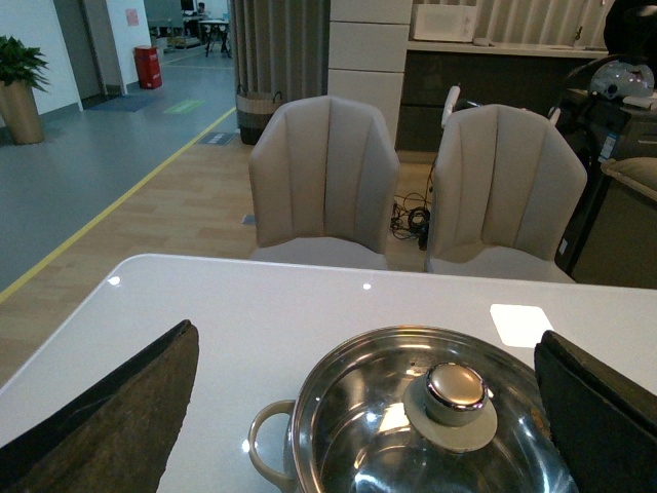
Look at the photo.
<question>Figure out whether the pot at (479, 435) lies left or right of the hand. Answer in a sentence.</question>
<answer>It's right for the pot at (479, 435).</answer>
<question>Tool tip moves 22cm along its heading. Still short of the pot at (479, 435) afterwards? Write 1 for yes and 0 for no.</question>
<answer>0</answer>
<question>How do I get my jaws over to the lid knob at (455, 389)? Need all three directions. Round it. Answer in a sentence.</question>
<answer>I'd say 9cm right, 17cm down and 13cm forward.</answer>
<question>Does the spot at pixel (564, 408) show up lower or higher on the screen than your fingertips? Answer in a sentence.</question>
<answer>In the image, the spot at pixel (564, 408) appears lower than the fingertips.</answer>
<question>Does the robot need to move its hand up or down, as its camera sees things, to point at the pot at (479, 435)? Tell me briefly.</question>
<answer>Needs to go down.</answer>
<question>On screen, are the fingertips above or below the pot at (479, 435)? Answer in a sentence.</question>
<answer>The fingertips appear above the pot at (479, 435) in the frame.</answer>
